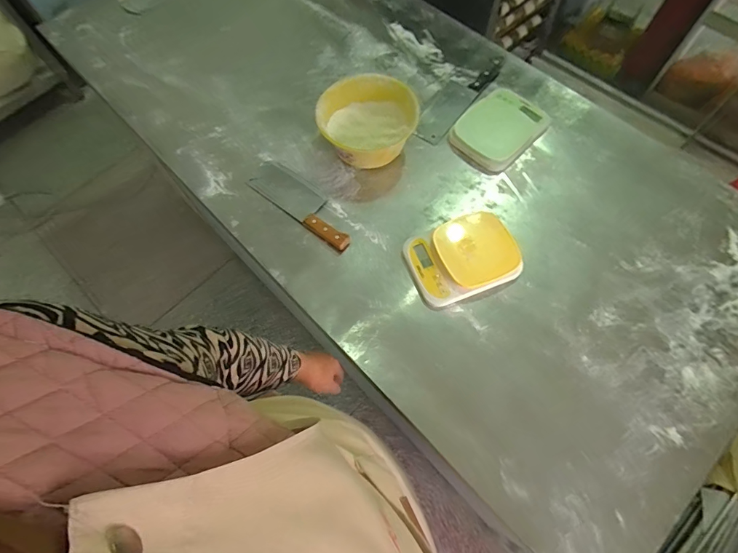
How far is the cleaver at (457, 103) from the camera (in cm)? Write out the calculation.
Edge pixels: (500, 56), (424, 141)
Real size ≈ 25.9 cm
Size in pixels = √((500 − 424)² + (141 − 56)²) = 114 px
Focal length ≈ 410 px
Distance from the camera = focal length × real size ÷ size in pixels = 410 × 25.9 ÷ 114 = 93.1 cm
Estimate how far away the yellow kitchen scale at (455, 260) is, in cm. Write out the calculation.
Edge pixels: (412, 278), (513, 237)
Real size ≈ 20.4 cm
Size in pixels = √((513 − 412)² + (278 − 237)²) = 109 px
Distance from the camera = focal length × real size ÷ size in pixels = 410 × 20.4 ÷ 109 = 76.7 cm
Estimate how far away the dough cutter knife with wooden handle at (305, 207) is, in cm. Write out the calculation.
Edge pixels: (257, 170), (350, 238)
Real size ≈ 23.6 cm
Size in pixels = √((350 − 257)² + (238 − 170)²) = 115 px
Distance from the camera = focal length × real size ÷ size in pixels = 410 × 23.6 ÷ 115 = 84.1 cm
